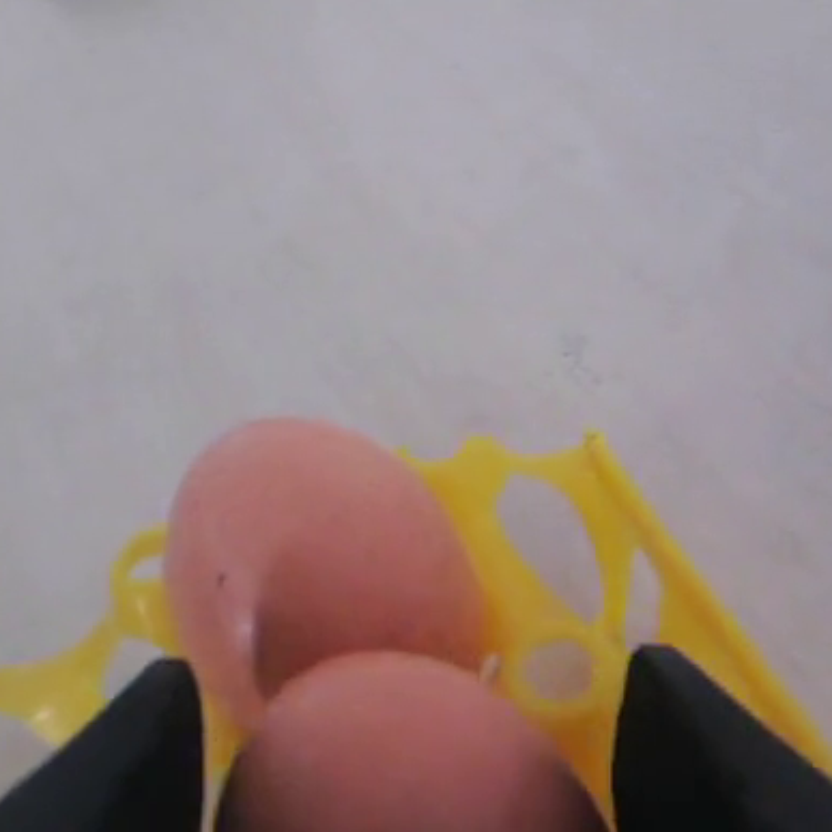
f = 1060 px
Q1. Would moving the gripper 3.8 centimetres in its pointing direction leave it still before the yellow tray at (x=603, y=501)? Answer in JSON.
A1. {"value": true}

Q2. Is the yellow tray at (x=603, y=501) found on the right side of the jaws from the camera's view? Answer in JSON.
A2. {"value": true}

